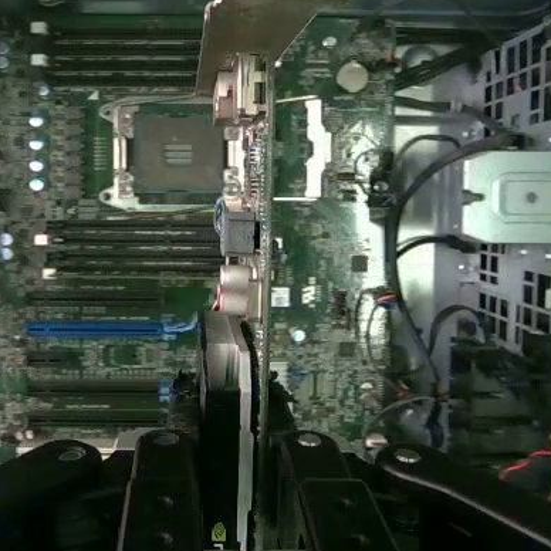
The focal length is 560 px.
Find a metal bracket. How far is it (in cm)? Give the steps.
Pixel: (526, 198)
Edge pixels: (546, 152), (546, 242)
Span in pixels = 242 − 152 = 90 px
True span ≈ 4.7 cm
Depth = focal length × true span / span in pixels = 560 × 4.7 / 90 = 29.2 cm
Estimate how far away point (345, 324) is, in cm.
37.6
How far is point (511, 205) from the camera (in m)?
0.293
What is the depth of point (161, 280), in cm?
37.2
